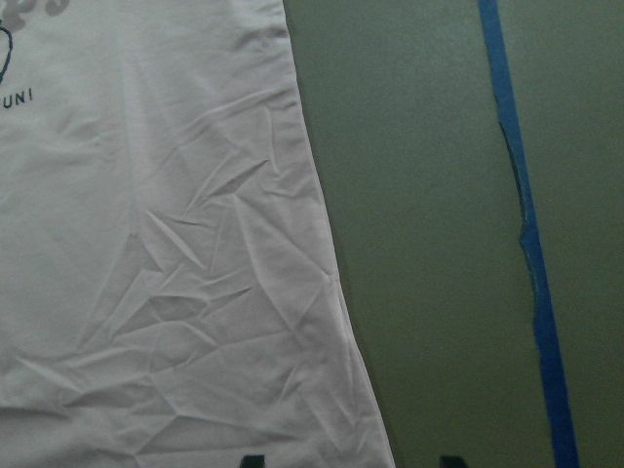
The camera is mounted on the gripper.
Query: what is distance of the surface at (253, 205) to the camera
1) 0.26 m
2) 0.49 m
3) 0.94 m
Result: 1
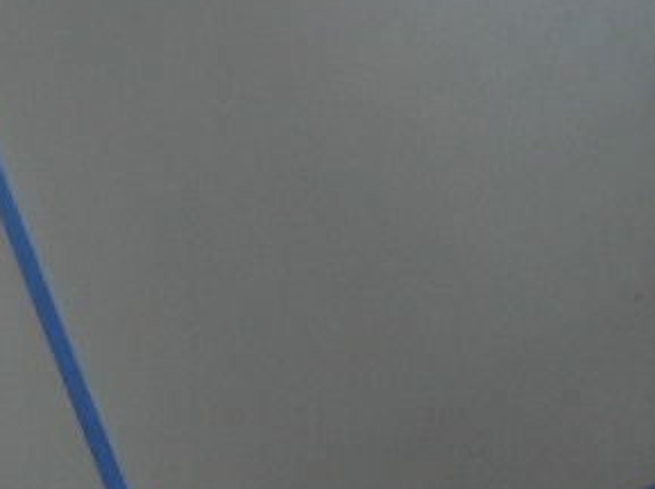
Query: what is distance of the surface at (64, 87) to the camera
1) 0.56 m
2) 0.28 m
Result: 1
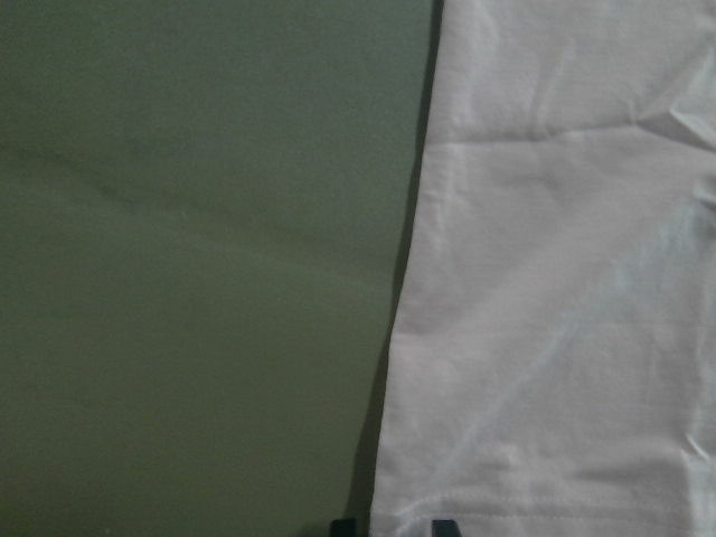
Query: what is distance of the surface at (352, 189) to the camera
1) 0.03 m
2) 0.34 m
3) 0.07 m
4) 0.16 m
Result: 4
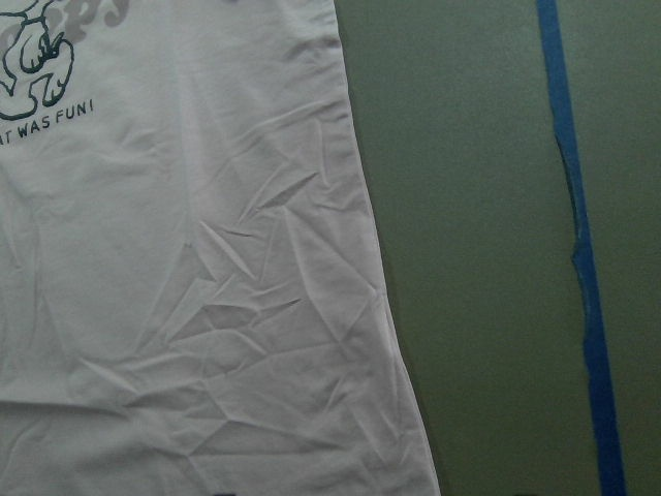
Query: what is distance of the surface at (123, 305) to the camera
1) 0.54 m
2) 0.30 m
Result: 2
